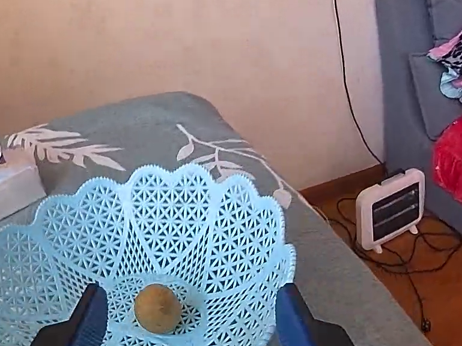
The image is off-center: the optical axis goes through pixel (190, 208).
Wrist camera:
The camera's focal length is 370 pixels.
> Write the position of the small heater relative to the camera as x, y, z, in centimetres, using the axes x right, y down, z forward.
(70.7, 4.2, 114.9)
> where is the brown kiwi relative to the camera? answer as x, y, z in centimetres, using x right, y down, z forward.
(-1.7, 5.9, 19.4)
